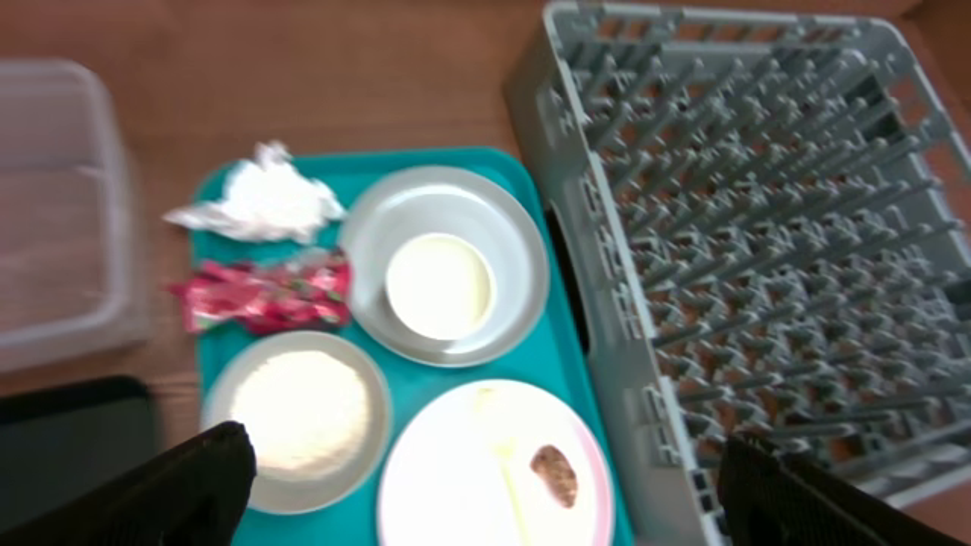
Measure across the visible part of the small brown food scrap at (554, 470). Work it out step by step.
Actual span: about 4.6 cm
Edge pixels: (539, 451), (576, 497)
Apparent span = sqrt((576 - 539)^2 + (497 - 451)^2) = 59 px
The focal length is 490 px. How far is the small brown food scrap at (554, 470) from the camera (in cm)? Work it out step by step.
Depth = focal length * actual span / apparent span = 490 * 4.6 / 59 = 38.2 cm
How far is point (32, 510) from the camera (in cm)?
31.5
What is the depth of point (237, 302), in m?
0.353
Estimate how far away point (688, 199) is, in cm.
54.0
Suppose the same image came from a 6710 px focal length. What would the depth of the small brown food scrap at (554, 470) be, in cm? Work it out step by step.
Depth = focal length * actual span / apparent span = 6710 * 4.6 / 59 = 523.2 cm
